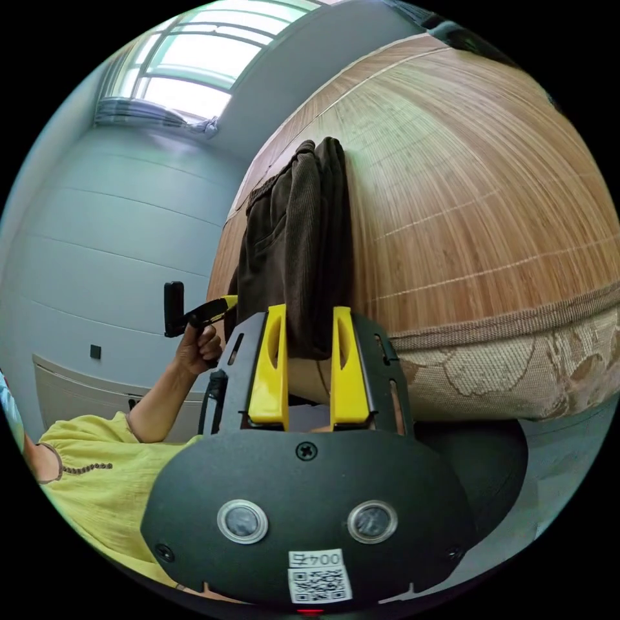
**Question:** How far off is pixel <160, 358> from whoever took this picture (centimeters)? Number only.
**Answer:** 107.7

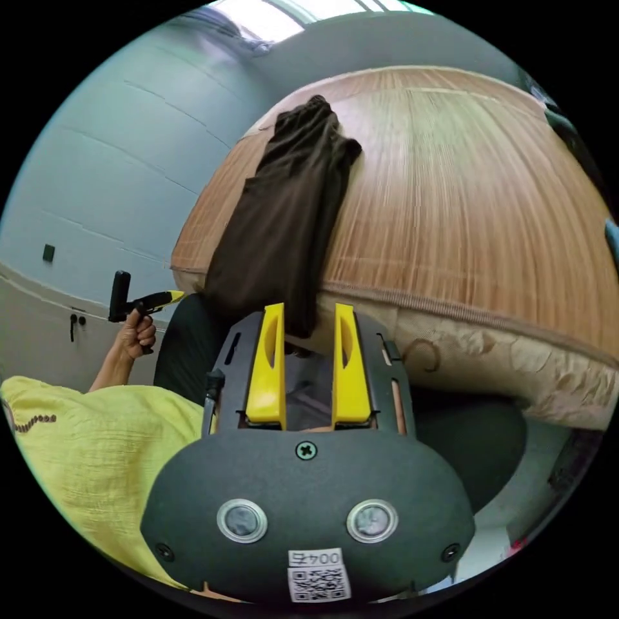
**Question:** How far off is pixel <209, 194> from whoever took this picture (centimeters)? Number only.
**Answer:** 58.0

